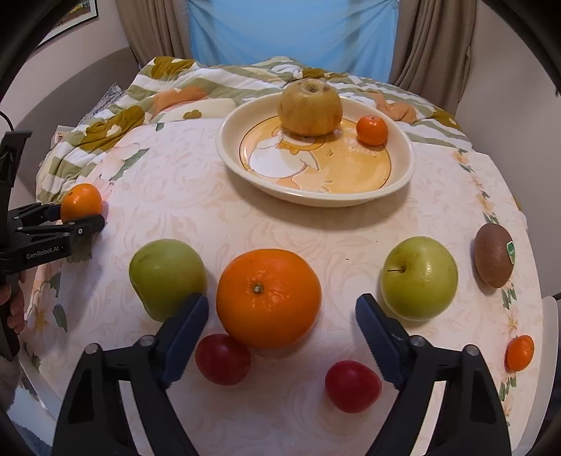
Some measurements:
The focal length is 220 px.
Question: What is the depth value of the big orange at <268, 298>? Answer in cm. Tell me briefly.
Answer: About 9.9 cm.

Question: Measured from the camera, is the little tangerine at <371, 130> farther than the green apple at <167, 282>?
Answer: Yes.

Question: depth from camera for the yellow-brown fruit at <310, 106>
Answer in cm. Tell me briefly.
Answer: Depth: 18.3 cm.

